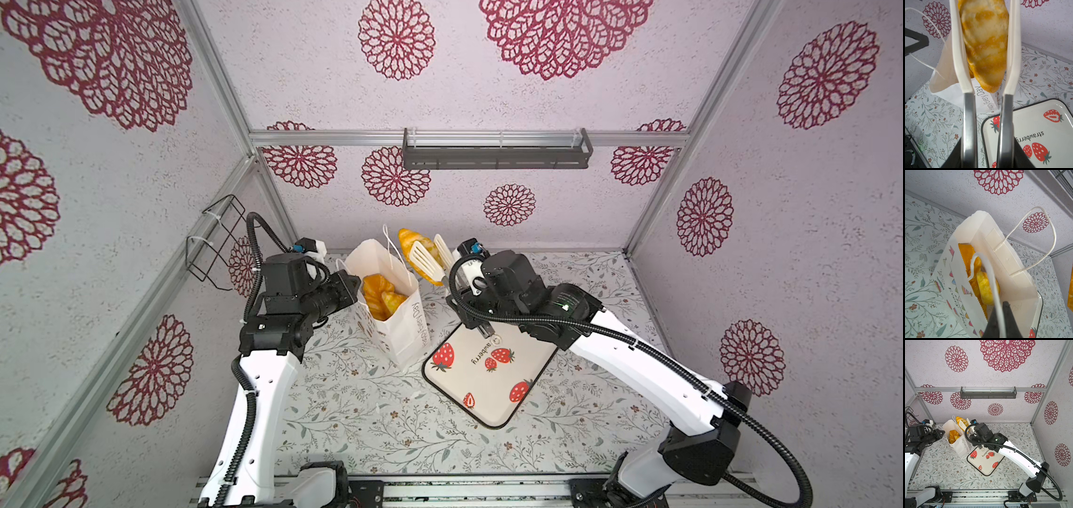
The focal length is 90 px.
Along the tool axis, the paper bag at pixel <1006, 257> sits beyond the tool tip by thirteen centimetres.
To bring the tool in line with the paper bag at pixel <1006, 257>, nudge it right.
